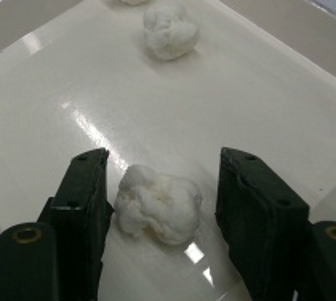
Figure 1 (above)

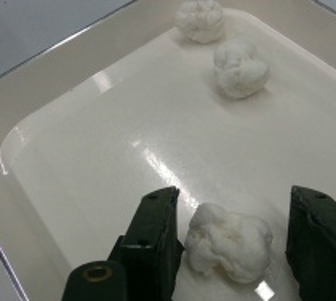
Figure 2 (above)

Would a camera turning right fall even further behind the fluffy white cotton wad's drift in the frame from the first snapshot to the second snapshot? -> no
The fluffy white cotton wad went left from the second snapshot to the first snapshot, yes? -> yes
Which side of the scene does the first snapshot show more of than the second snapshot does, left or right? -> right
